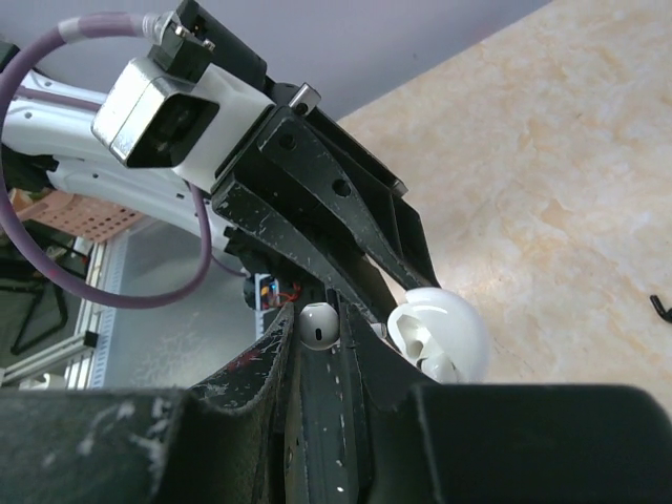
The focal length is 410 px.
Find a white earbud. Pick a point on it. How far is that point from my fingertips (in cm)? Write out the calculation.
Where the fingertips would meet: pixel (325, 311), depth ≈ 14.9 cm
White earbud: pixel (318, 319), depth ≈ 14.3 cm
Ahead = object depth − fingertip depth = 14.3 − 14.9 = -0.6 cm
Right of the fingertips ≈ -0.2 cm
Down from the fingertips ≈ 0.2 cm
Distance = √(ahead² + right² + down²) = √((-0.6)² + (-0.2)² + 0.2²) = 0.7 cm
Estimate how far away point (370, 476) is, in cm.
6.1
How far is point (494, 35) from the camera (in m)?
0.61
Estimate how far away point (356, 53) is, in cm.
67.1
